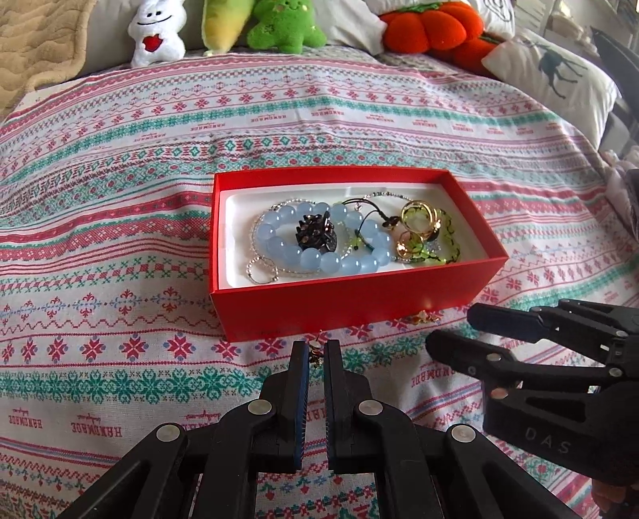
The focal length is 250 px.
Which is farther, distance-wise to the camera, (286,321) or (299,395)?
(286,321)

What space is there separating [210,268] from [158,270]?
0.223 feet

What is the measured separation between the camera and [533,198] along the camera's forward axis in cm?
30.1

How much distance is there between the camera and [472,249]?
19.0 centimetres

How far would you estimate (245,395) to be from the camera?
0.480ft

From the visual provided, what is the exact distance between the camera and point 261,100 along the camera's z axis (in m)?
0.325

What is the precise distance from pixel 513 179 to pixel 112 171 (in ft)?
1.560

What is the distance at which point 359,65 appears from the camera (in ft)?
1.282

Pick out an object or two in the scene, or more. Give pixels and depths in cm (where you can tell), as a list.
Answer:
- deer-print pillow (559, 76)
- green bead bracelet (447, 247)
- black hair clip (315, 236): 16.8 cm
- red box (304, 307): 15.3 cm
- blue bead bracelet (319, 255)
- small gold earring (315, 355)

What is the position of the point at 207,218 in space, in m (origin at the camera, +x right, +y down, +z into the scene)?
(-0.089, -0.039, 0.217)

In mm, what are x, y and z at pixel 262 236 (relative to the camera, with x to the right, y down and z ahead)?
(-33, -19, 170)

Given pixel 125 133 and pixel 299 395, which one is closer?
pixel 299 395

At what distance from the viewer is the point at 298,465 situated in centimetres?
6.6

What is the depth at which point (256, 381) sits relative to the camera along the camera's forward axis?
161mm

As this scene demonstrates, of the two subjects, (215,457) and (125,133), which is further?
(125,133)

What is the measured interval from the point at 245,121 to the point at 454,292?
28.7 centimetres

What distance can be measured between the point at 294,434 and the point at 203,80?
0.422m

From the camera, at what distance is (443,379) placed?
0.543 feet
